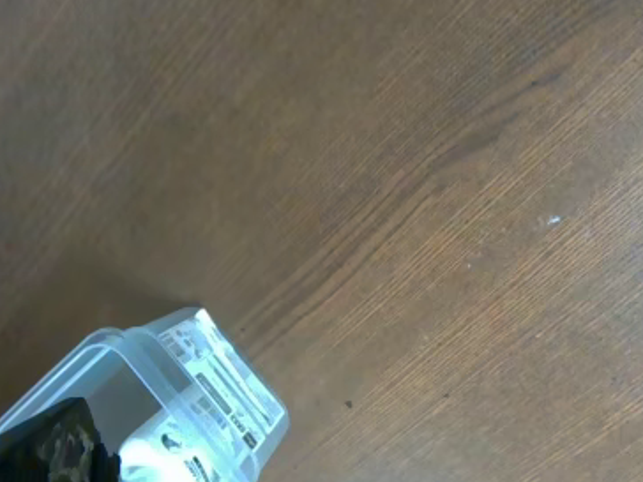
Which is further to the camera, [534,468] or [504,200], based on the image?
[534,468]

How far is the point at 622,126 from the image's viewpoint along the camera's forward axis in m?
0.312

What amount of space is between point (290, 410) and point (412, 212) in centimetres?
16.7

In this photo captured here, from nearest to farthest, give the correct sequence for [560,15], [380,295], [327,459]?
[560,15] < [380,295] < [327,459]

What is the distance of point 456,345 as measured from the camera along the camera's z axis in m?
0.367

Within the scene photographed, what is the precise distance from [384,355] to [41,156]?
0.956ft

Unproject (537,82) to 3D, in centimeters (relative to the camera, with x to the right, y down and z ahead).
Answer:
(12.7, -9.3, 32.3)

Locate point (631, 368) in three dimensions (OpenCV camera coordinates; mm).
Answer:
(188, 78, 335)

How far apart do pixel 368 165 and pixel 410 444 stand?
19.0 centimetres

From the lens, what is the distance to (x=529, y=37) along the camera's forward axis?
1.050 ft

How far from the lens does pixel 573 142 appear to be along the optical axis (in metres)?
0.322

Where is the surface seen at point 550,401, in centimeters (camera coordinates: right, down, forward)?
(14.5, 10.2, 35.4)

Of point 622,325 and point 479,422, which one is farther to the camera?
point 479,422

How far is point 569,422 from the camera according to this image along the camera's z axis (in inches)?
13.88

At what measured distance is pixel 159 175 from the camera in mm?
413

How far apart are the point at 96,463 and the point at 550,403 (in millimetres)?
323

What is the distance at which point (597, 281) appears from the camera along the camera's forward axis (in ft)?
1.090

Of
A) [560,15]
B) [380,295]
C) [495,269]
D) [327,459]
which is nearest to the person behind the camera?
[560,15]

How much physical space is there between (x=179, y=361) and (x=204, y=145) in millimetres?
144

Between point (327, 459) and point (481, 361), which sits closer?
point (481, 361)

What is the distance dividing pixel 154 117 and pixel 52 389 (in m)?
0.186

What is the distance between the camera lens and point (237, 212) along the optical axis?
39.9 cm

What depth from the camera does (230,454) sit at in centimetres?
33.3
